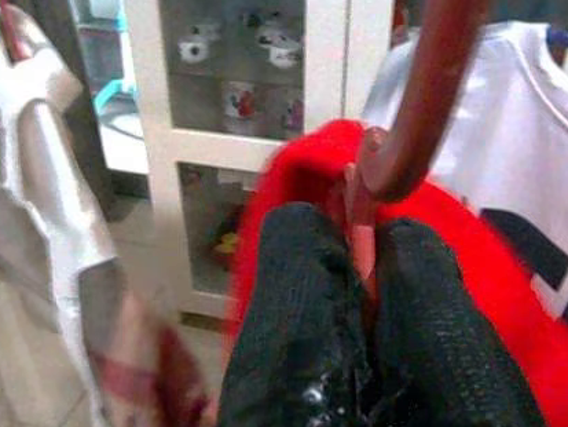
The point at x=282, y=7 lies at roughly 86 cm from the camera.
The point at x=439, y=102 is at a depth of 6 cm.
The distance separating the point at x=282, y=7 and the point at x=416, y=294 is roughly 86 cm.
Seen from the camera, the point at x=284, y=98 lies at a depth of 97 cm.
